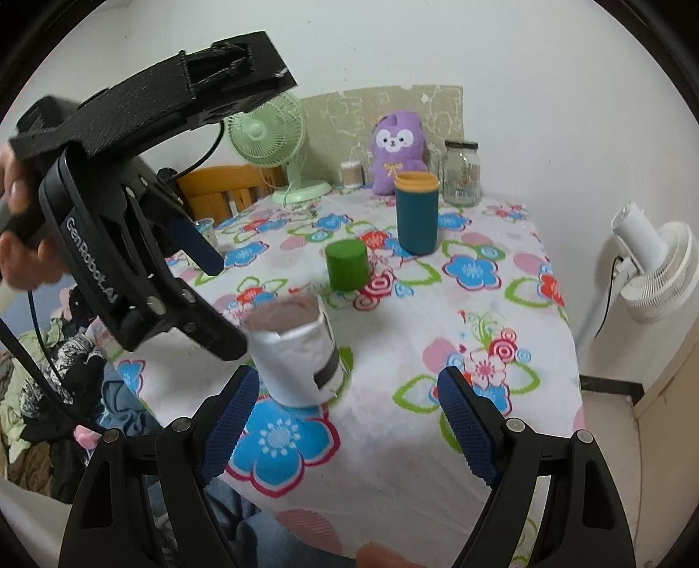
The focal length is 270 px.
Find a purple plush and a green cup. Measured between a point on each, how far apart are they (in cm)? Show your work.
Purple plush: at (396, 151), depth ≈ 54.6 cm
Green cup: at (346, 264), depth ≈ 30.1 cm
Difference in the image plane ≈ 32.1 cm
Depth difference = 54.6 − 30.1 = 24.5 cm
Straight-line distance = √(difference in the image plane² + depth difference²) = √(32.1² + 24.5²) = 40.4 cm
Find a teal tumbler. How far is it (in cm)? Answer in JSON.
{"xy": [416, 212], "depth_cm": 33.0}
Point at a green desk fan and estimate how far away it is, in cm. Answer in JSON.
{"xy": [273, 140], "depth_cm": 53.4}
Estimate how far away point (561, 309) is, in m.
0.243
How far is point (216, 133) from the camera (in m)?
0.787
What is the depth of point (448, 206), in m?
0.523
